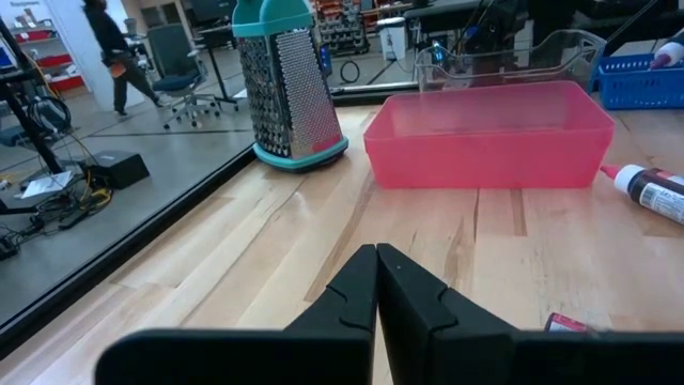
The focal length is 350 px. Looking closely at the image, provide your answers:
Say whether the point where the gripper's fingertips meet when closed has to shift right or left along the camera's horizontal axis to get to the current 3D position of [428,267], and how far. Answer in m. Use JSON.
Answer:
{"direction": "right", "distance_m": 0.061}

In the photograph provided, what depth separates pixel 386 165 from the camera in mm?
404

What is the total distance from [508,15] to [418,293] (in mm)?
653

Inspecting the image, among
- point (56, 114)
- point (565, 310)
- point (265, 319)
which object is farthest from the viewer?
point (56, 114)

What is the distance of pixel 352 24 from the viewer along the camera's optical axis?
14.748ft

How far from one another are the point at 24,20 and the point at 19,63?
270.8cm

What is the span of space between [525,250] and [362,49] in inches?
188.25

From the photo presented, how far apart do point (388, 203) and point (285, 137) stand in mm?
181

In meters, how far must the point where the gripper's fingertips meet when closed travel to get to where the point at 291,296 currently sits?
0.205

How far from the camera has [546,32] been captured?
34.62 inches

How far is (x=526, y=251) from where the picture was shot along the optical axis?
0.295m

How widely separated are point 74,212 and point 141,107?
328.6cm

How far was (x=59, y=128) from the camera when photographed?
2.768m

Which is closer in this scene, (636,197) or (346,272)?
(346,272)

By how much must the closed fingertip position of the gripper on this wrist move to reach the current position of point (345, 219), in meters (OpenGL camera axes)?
(-0.009, -0.007, -0.273)

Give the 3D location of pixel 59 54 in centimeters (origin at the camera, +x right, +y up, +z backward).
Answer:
(-389.2, 193.1, -466.8)

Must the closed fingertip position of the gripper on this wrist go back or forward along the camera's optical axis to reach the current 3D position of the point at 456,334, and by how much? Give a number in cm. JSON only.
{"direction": "back", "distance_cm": 5.4}

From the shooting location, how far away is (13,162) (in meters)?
3.520

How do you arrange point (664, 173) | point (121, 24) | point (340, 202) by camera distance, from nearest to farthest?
1. point (664, 173)
2. point (340, 202)
3. point (121, 24)

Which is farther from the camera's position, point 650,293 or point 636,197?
point 636,197

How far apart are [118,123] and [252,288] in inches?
226.72

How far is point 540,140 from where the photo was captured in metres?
0.339

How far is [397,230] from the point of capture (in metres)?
0.352

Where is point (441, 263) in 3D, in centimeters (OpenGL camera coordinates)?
(8.4, -5.9, -30.0)

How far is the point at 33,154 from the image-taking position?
3.572 m

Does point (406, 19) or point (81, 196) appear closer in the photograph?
point (406, 19)

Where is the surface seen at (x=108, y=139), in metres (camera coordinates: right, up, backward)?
(-2.998, 0.712, -4.350)
